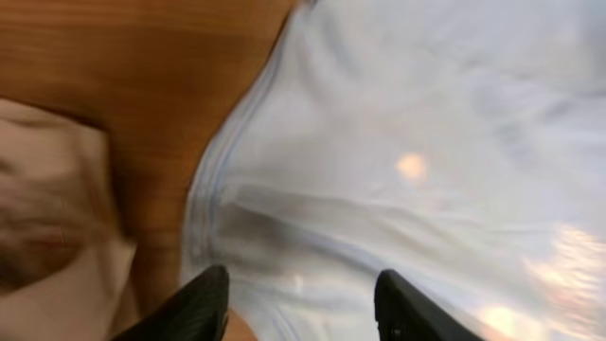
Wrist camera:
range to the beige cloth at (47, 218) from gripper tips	126 mm
